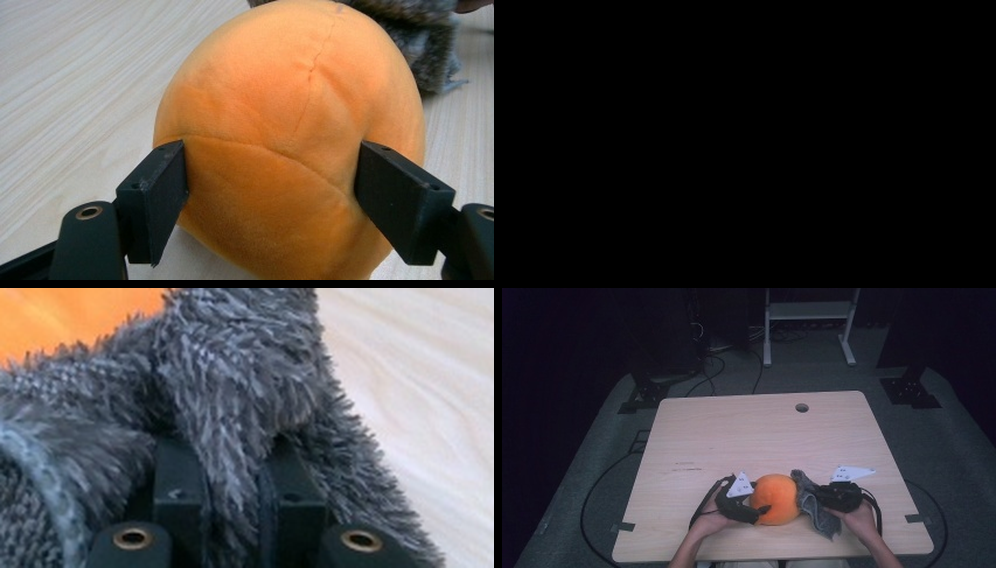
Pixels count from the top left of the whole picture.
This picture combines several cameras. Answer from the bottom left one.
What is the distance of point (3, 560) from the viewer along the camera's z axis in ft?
0.268

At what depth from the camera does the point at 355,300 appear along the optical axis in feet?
0.805

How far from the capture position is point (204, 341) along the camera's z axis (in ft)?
0.284

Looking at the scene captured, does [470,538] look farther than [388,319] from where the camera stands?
No

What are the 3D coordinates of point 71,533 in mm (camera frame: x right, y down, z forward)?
(-30, 18, 76)

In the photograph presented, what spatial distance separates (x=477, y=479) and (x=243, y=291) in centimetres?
12.4

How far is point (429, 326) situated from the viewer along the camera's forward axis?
229 mm

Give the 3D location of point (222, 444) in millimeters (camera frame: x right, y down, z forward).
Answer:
(-5, 3, 85)

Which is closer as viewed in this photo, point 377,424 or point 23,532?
point 23,532

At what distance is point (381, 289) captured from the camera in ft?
0.819

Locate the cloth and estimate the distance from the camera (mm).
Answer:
(125, 418), 93 mm

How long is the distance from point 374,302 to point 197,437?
0.598 feet

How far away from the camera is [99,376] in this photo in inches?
3.56

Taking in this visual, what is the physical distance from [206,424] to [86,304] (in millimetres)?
55

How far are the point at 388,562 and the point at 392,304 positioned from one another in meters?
0.196

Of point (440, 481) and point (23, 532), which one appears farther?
point (440, 481)

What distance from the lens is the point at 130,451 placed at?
8.8 centimetres

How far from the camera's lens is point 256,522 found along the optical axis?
0.274 ft
